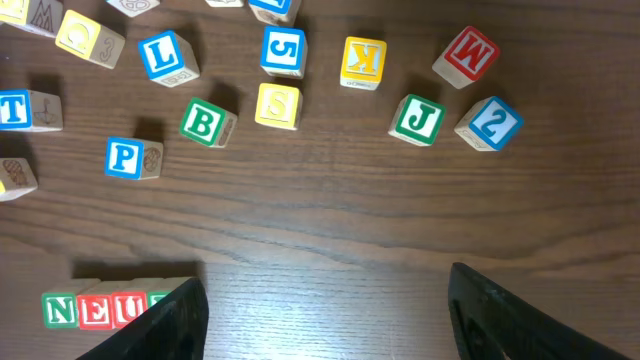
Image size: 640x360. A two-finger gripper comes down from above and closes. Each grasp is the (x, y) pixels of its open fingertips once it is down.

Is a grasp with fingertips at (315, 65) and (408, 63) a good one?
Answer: Yes

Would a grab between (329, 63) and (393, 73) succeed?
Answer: Yes

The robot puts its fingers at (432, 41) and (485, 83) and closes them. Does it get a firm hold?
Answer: Yes

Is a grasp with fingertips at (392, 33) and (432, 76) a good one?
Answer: No

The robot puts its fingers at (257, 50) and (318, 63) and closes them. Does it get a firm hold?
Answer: Yes

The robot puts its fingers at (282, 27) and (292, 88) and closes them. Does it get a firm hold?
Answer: No

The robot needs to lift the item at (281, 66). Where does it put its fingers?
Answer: [[255, 54], [319, 62]]

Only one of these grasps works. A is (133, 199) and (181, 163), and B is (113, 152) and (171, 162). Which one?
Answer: B

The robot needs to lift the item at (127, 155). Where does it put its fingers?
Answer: [[122, 125], [161, 190]]

